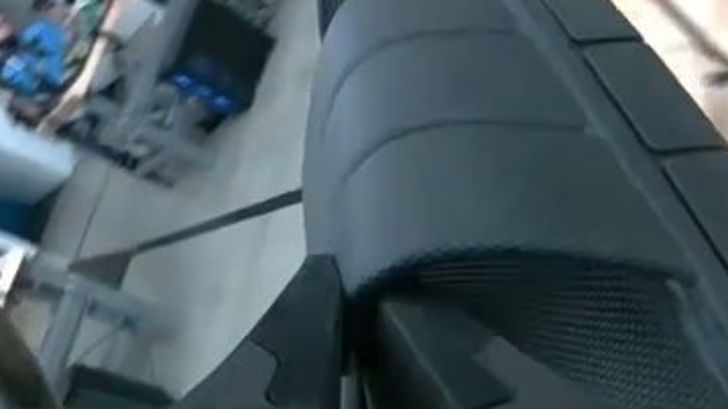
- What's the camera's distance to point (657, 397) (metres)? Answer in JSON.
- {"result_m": 0.102}
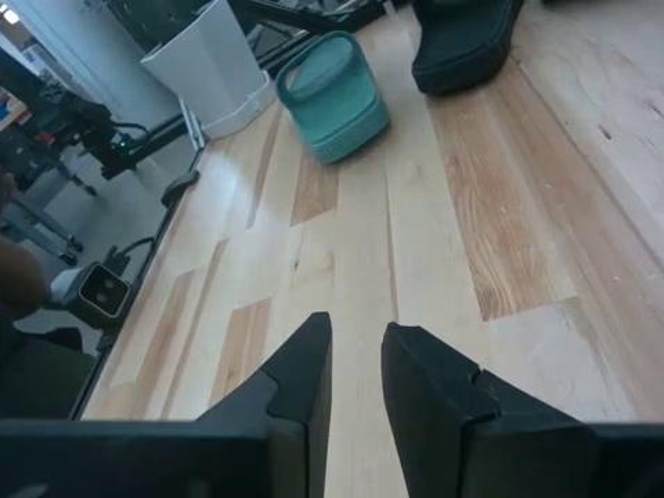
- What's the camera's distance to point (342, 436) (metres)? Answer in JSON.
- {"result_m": 0.221}
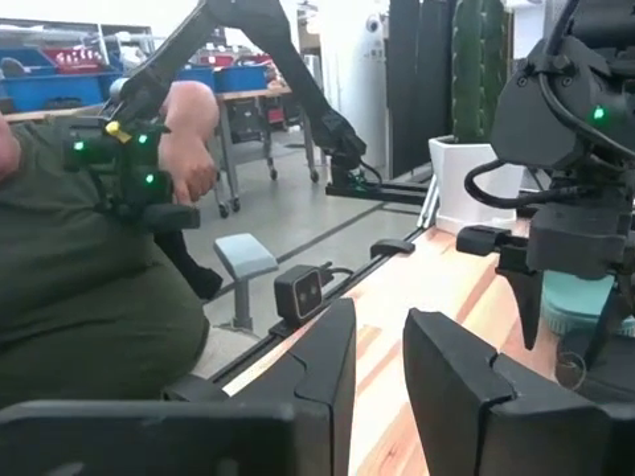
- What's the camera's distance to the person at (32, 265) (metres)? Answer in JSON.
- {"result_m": 0.518}
